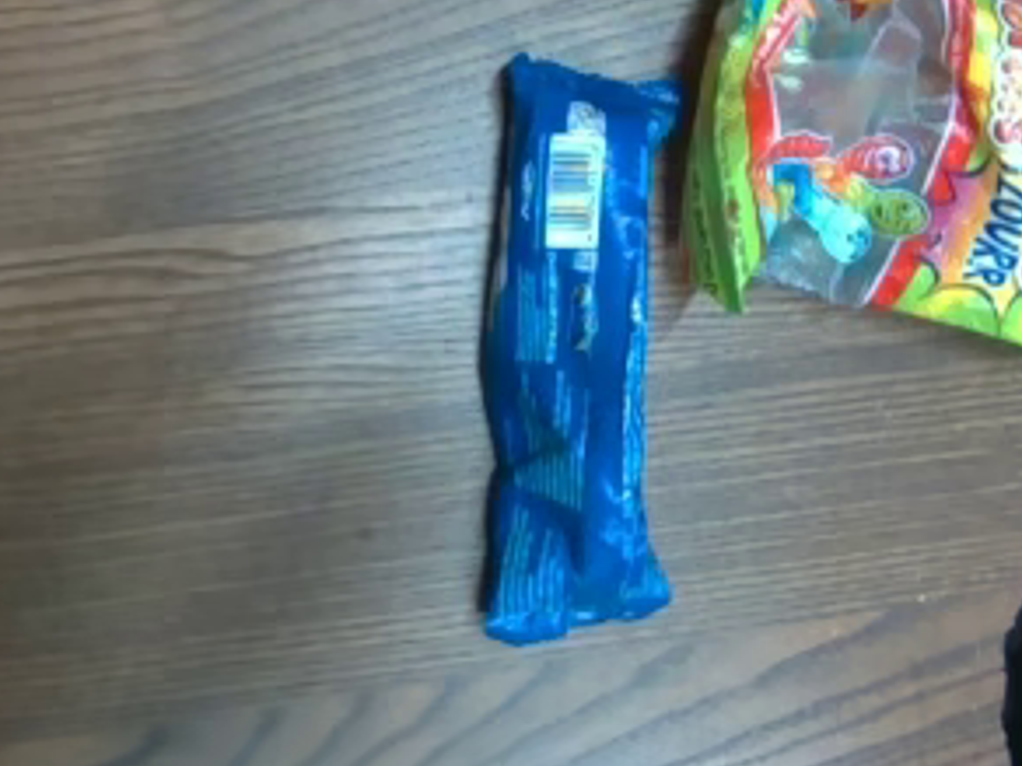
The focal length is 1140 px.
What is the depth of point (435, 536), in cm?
38.7
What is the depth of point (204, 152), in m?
0.390
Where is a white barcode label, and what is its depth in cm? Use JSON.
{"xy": [572, 148], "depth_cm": 37.0}
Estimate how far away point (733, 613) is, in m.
0.390
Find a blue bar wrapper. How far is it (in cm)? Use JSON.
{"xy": [579, 578], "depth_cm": 36.7}
